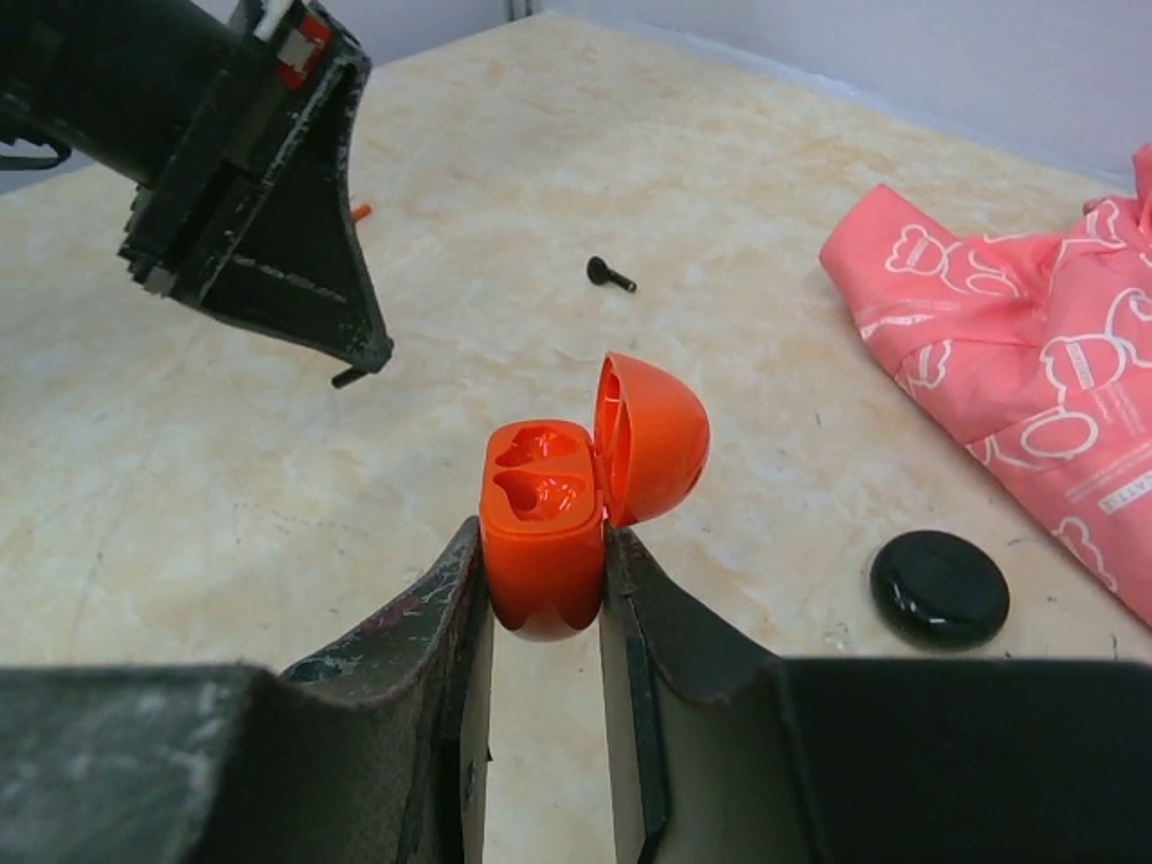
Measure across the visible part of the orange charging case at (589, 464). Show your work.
Physical size ≈ 4.9 cm
Endpoints: (491, 595), (661, 369)
Size in pixels = √((661 - 491)² + (595 - 369)²) = 283 px
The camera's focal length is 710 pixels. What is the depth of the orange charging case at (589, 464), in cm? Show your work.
Depth = focal length · physical size / size in pixels = 710 · 4.9 / 283 = 12.3 cm
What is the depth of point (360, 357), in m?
0.282
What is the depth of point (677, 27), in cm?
71.4
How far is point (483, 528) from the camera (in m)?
0.113
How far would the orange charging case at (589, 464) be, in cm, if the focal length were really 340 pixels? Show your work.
Depth = focal length · physical size / size in pixels = 340 · 4.9 / 283 = 5.9 cm
